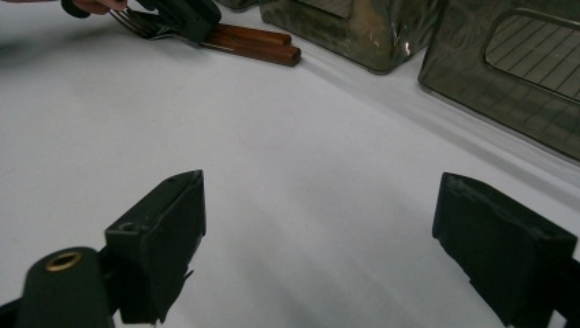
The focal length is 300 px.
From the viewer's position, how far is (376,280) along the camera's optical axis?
126 millimetres

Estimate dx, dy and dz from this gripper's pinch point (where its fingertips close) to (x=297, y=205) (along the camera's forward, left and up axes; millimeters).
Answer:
(40, 5, -15)

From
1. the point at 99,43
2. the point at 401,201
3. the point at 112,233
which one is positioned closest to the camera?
the point at 112,233

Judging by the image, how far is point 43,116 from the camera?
218 millimetres

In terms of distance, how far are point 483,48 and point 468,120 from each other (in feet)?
0.141

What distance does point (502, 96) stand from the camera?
0.545 ft

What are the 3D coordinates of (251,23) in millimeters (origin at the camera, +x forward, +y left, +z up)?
(290, 38, 137)

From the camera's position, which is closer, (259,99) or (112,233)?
(112,233)

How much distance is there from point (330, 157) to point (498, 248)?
0.351 ft

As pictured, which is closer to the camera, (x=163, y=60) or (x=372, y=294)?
(x=372, y=294)

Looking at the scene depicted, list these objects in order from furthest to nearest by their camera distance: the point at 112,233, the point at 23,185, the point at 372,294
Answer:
1. the point at 23,185
2. the point at 372,294
3. the point at 112,233

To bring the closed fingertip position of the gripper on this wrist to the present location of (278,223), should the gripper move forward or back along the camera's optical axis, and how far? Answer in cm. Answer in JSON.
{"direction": "forward", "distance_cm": 3.4}

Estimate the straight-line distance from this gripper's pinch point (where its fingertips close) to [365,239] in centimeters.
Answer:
4.7

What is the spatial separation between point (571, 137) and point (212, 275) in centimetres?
19.2

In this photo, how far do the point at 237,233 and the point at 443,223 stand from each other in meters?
0.092

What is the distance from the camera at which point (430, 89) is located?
0.199 meters

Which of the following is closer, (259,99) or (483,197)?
(483,197)

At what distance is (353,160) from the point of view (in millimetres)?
169

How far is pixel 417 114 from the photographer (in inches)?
7.48

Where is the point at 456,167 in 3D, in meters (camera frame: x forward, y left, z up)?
(0.161, -0.090, -0.002)

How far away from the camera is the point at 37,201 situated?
0.167 m

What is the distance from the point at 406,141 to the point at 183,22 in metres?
0.201

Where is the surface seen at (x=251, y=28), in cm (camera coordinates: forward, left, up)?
(28.4, 3.7, 13.0)

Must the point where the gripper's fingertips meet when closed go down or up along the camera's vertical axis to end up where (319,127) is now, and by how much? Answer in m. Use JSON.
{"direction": "up", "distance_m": 0.029}

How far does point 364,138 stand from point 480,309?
0.101 metres

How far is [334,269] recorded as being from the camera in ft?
0.427

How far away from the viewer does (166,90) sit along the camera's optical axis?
8.93 inches
